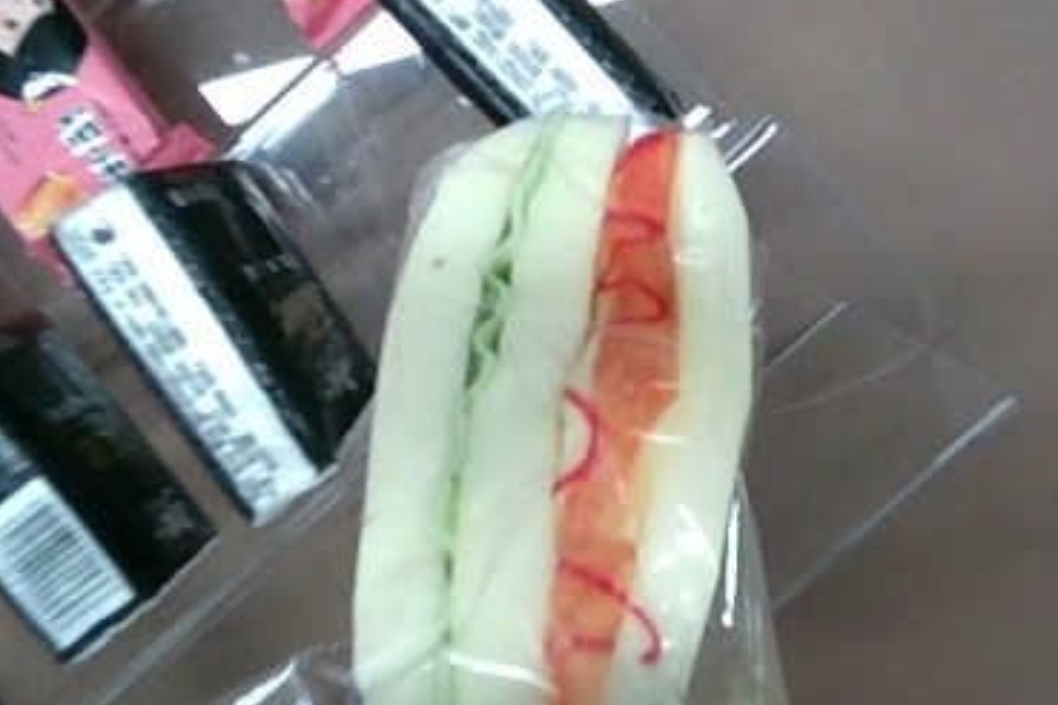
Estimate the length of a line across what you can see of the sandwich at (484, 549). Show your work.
Actual span ~ 4.1 cm
Edge pixels: (358, 535), (717, 575)
Apparent span = sqrt((717 - 358)**2 + (575 - 535)**2) = 361 px
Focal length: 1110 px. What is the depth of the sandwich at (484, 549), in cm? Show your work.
Depth = focal length * actual span / apparent span = 1110 * 4.1 / 361 = 12.6 cm
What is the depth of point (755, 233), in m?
0.362
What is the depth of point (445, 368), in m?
0.135
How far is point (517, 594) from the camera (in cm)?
12.3
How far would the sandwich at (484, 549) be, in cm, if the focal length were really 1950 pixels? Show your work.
Depth = focal length * actual span / apparent span = 1950 * 4.1 / 361 = 22.1 cm
